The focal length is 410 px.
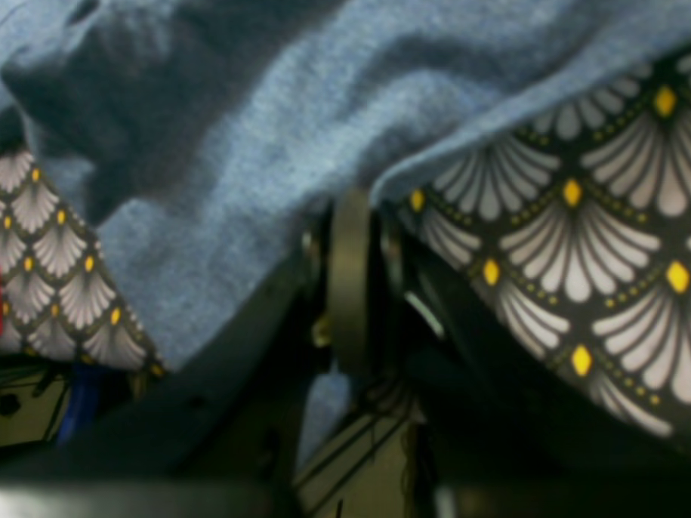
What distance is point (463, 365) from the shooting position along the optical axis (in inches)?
2.58

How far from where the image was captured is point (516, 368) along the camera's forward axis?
62 millimetres

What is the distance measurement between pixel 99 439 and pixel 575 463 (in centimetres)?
5.7

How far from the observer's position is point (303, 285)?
0.286ft

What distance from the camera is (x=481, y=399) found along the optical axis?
6.0 cm

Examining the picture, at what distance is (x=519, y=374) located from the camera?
6.1 cm

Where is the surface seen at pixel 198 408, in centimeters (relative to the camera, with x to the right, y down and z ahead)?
(-2.0, 2.0, 5.8)

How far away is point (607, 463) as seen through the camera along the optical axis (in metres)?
0.046

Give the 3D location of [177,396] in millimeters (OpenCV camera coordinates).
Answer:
(-24, 20, 60)

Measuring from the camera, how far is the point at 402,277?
8.6cm

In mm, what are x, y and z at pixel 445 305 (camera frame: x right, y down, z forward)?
(19, 9, 76)

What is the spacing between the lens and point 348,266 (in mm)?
88

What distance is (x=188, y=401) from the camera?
0.193 ft
